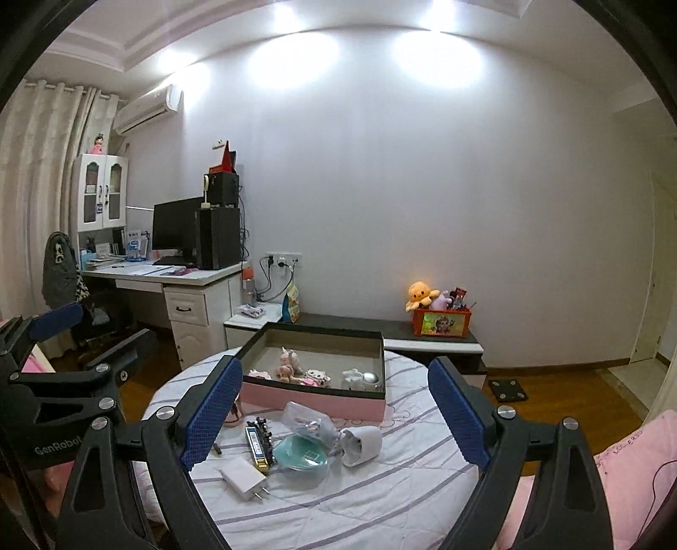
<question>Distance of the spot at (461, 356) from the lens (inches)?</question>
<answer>About 48.6 in</answer>
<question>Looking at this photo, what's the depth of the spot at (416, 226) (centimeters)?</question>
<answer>About 146.5 cm</answer>
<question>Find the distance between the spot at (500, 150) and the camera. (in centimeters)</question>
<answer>About 124.2 cm</answer>
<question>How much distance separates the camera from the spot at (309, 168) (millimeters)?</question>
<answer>About 1485 mm</answer>
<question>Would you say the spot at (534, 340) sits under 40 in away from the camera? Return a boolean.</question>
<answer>False</answer>
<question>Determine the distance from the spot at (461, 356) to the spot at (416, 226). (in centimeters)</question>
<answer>About 78.1 cm</answer>
